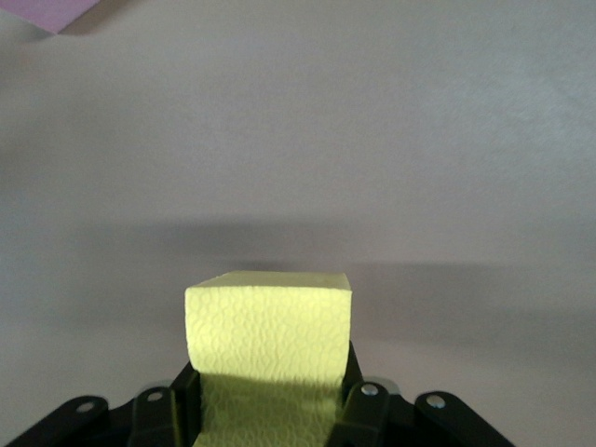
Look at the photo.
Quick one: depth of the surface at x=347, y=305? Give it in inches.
Depth: 4.7 in.
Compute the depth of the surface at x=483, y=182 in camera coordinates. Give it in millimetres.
The surface at x=483, y=182 sits about 248 mm away.
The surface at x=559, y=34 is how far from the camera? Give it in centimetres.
Around 22.7 cm.
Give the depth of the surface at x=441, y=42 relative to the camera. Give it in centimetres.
The depth is 24.3 cm.
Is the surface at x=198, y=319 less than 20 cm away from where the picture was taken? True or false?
True
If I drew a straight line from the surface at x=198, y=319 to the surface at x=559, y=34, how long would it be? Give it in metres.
About 0.272 m apart.
